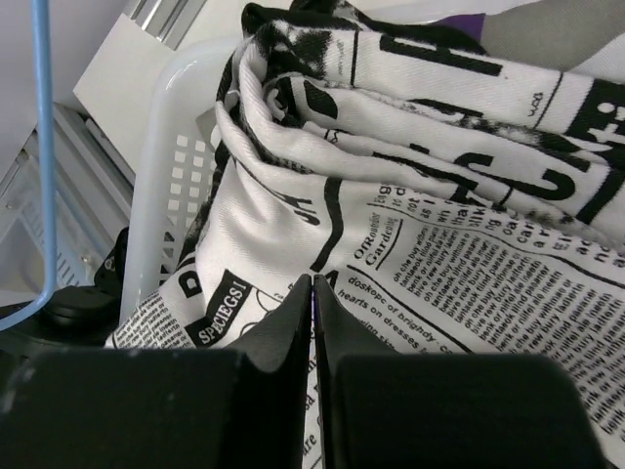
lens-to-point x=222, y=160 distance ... 217 mm
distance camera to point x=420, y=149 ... 136 mm
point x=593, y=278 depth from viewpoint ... 118 mm
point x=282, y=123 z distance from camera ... 137 mm
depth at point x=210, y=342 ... 201 mm
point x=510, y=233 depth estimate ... 126 mm
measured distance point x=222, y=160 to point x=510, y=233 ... 154 mm
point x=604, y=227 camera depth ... 124 mm
